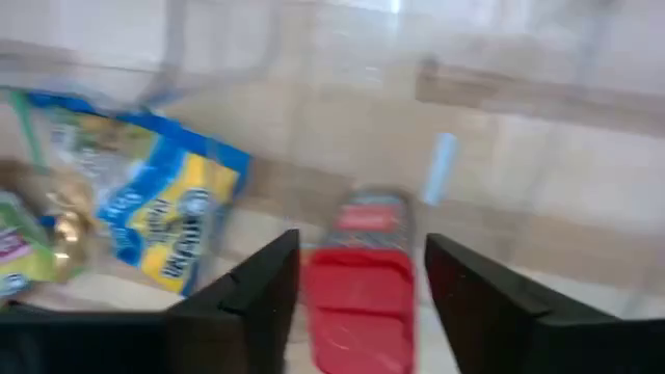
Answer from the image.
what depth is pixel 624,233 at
19.3 cm.
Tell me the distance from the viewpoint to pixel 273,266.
7.8 cm.
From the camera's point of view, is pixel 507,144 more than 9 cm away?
Yes.
